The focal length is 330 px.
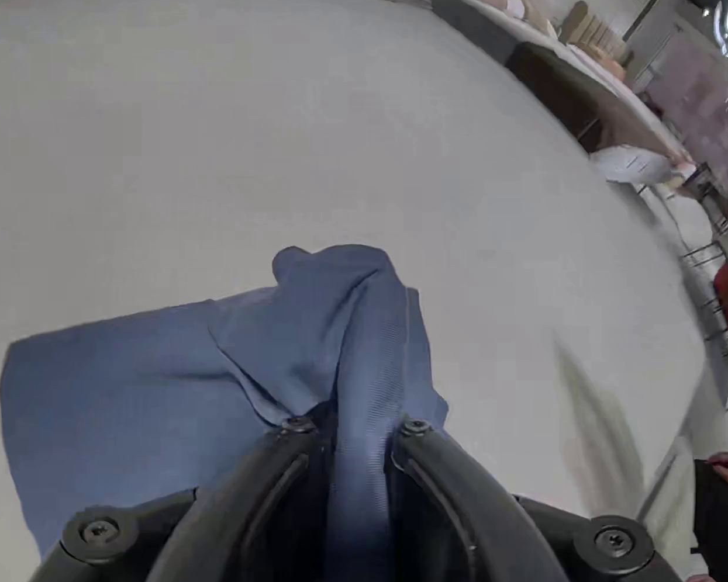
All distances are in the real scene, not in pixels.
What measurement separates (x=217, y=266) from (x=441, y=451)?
0.153m

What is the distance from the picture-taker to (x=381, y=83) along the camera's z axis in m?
0.350

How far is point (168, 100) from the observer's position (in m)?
0.226

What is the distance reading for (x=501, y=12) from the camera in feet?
5.737

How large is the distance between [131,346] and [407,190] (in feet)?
0.734

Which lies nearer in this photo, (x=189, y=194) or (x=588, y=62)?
(x=189, y=194)

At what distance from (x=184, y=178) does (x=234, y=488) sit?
0.201 metres

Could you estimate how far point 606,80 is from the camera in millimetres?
2547

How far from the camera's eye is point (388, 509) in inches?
3.17

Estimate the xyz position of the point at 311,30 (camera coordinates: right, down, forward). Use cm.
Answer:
(-7.9, -37.8, 38.2)

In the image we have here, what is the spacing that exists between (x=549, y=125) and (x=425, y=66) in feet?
0.873

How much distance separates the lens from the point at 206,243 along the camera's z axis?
0.181 m

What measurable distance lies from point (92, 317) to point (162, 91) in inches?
8.64

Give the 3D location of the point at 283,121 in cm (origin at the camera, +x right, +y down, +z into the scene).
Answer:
(-7.0, -14.4, 25.5)

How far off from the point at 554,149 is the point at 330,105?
382 mm

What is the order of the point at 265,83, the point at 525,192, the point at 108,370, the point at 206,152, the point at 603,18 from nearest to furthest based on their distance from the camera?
the point at 108,370
the point at 206,152
the point at 265,83
the point at 525,192
the point at 603,18

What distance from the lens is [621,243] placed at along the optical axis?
1.279ft

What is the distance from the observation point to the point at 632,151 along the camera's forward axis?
1347 mm

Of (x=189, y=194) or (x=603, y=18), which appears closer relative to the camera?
(x=189, y=194)

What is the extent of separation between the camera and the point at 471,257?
24.9cm

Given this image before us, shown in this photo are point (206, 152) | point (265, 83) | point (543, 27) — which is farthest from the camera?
point (543, 27)

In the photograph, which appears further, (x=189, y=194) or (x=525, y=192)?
(x=525, y=192)

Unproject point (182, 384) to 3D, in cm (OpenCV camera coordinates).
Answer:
(-7.6, 4.0, 12.3)
